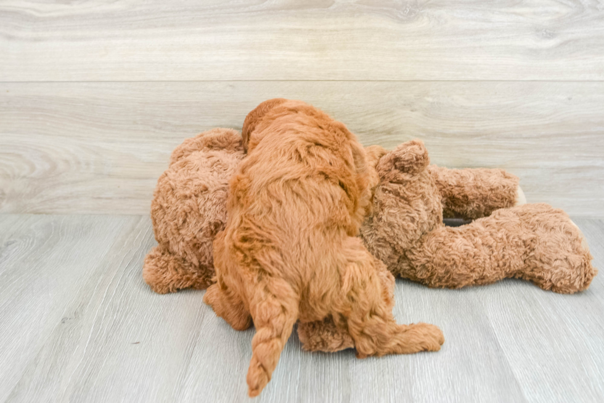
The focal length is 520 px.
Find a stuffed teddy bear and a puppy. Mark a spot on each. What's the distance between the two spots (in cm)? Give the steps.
Stuffed teddy bear: at (383, 230), depth ≈ 58.1 cm
Puppy: at (302, 241), depth ≈ 46.6 cm
Offset in the image plane ≈ 9.0 cm
Depth offset = 58.1 - 46.6 = 11.5 cm
Distance = √(offset in the image plane² + depth offset²) = √(9.0² + 11.5²) = 14.6 cm
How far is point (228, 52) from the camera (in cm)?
66.6
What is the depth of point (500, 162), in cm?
70.4
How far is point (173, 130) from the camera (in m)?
0.710
